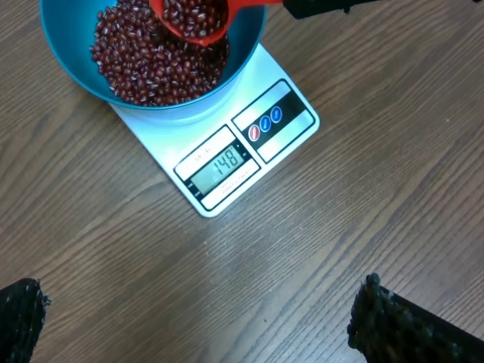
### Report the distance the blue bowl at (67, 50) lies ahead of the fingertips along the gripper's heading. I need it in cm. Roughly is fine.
About 20 centimeters, forward only.

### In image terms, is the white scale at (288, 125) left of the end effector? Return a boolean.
False

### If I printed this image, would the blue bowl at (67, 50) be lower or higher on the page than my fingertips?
The blue bowl at (67, 50) is higher in the image.

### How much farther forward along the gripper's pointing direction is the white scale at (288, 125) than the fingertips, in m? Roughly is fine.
I'd say 0.24 meters.

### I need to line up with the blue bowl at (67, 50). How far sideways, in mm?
Best guess: 105 millimeters to the left.

